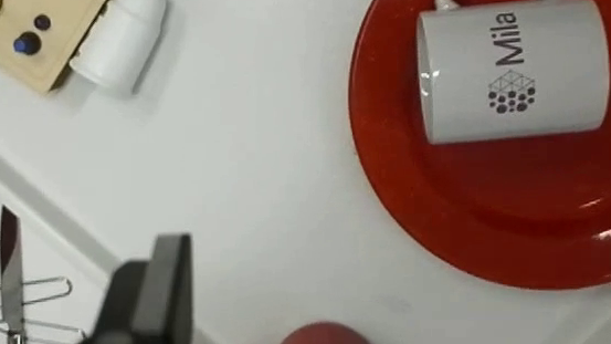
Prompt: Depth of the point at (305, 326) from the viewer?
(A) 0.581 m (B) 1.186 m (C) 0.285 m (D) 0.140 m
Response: A

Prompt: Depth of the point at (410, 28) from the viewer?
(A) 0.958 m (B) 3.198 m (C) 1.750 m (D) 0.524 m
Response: D

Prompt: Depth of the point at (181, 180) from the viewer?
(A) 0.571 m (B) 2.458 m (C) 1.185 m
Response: A

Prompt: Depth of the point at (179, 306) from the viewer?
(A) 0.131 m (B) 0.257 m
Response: A

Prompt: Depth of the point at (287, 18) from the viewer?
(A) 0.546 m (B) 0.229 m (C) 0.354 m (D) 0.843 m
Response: A

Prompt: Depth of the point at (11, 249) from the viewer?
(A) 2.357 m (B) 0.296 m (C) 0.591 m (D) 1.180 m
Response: C

